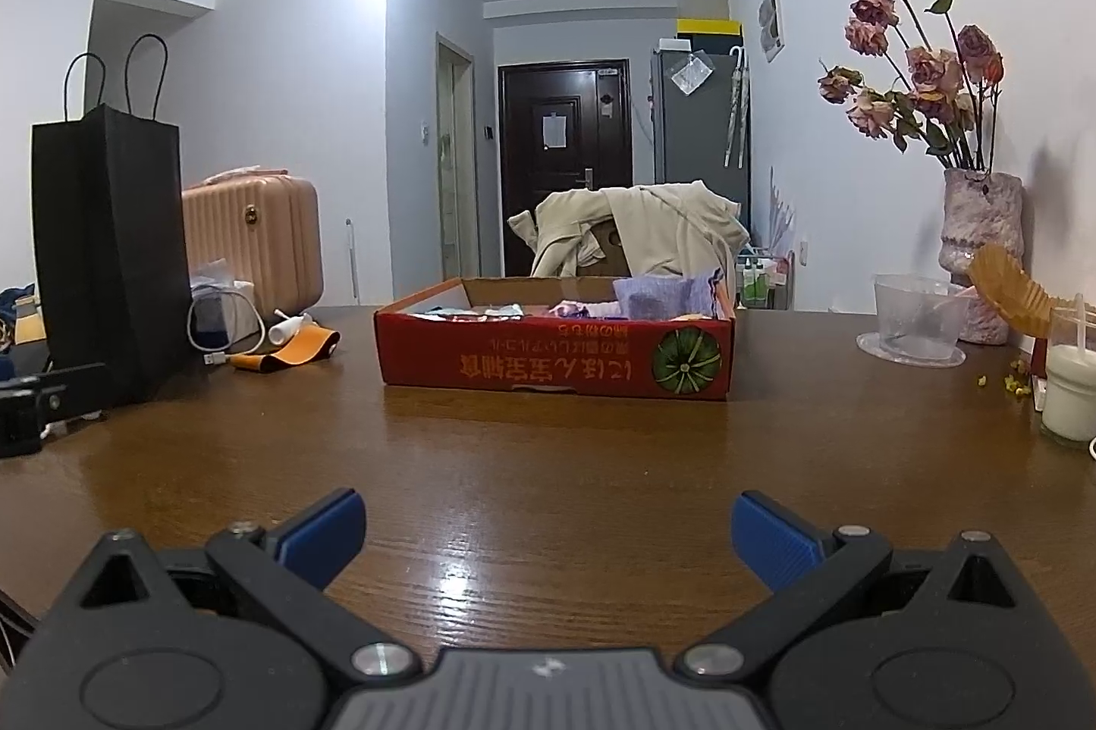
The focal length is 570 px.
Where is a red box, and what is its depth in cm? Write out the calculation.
Pixel: (652, 359)
Edge pixels: (374, 325), (733, 343)
Span in the image = sqrt((733 - 374)**2 + (343 - 325)**2) = 359 px
Physical span ~ 32.3 cm
Depth = focal length * physical span / span in the image = 570 * 32.3 / 359 = 51.3 cm
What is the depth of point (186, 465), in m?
0.361
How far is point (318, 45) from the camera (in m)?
2.686
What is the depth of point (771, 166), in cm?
238.4
